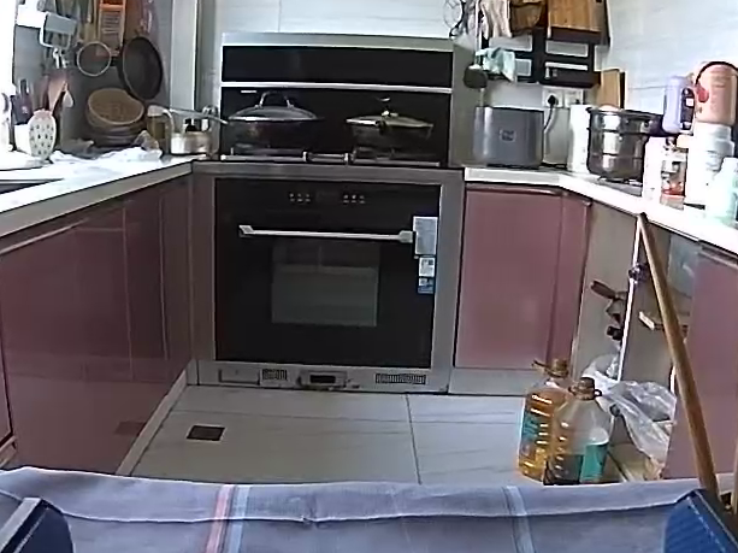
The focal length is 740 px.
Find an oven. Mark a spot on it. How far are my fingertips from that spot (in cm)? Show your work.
Where the fingertips would meet: at (365, 485), depth ≈ 13.1 cm
Oven: at (331, 270), depth ≈ 250.6 cm
Ahead = object depth - fingertip depth = 250.6 - 13.1 = 237.5 cm
Right of the fingertips ≈ -12.0 cm
Down from the fingertips ≈ -10.7 cm
Distance = sqrt(ahead^2 + right^2 + down^2) = sqrt(237.5^2 + (-12.0)^2 + (-10.7)^2) = 238.0 cm
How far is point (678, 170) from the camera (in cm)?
188.9
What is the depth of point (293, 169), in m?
2.416
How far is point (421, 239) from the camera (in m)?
2.469
